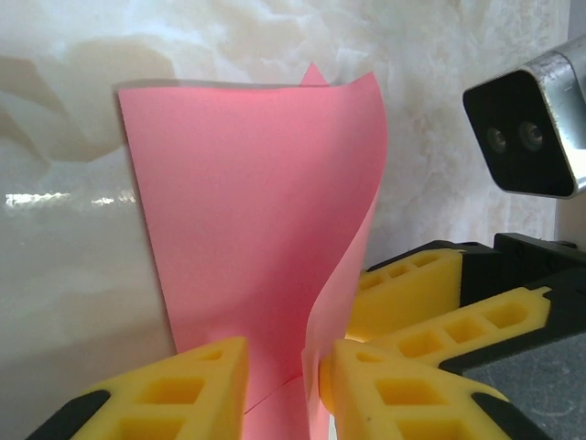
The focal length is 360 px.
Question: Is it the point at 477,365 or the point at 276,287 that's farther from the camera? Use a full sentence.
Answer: In this photo, of the point at 477,365 and the point at 276,287, the more distant one is the point at 276,287.

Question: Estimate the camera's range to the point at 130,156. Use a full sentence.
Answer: The point at 130,156 is at a depth of 0.086 m.

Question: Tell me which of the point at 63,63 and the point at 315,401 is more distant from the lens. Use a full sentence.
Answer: For the point at 63,63 versus the point at 315,401, the deeper object is the point at 315,401.

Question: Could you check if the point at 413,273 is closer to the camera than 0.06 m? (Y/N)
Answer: N

